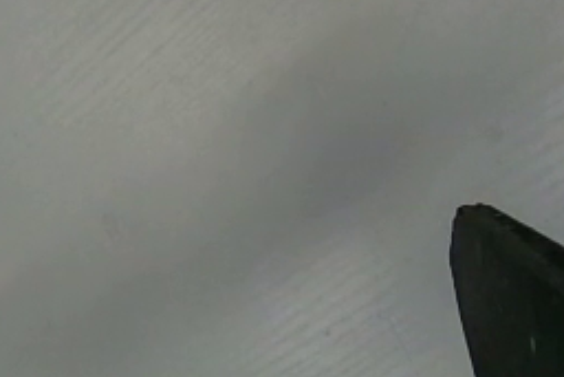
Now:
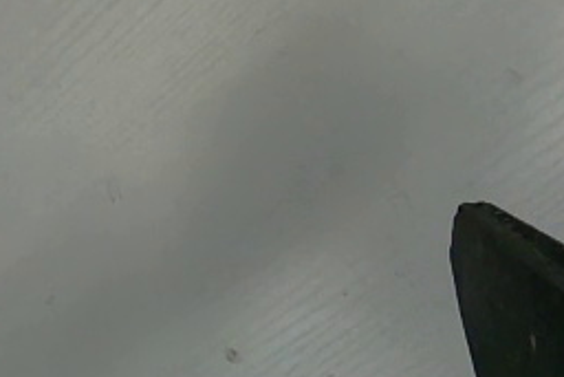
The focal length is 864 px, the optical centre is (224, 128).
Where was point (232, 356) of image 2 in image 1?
out of view
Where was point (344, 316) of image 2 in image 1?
[326, 354]
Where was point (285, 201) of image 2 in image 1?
[272, 243]
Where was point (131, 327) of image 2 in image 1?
[124, 355]
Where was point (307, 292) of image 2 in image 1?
[291, 330]
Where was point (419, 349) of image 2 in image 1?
out of view
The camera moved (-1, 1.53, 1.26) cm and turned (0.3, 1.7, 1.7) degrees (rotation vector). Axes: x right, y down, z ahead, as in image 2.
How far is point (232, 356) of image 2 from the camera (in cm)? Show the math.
Same point in image 1: out of view, so can't triangulate
Depth ≈ 26.5 cm
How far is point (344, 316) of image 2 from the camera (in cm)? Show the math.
Same point in image 1: (326, 354)
Lens distortion: small
Corrected for the turn = (326, 354) rotated by (-0.3, -1.7, -1.7) degrees = (307, 355)
Shift in y = 355 − 316 = 39 px
Pixels from centre = 355 − 128 = 227 px
Depth = (focal length × move down − pixels from centre × move ahead) ÷ shift = (864 × 1.53 − 227 × 1.26) ÷ 39 = (1321.92 − 286.02) ÷ 39 = 1035.9 ÷ 39 = 26.6 cm
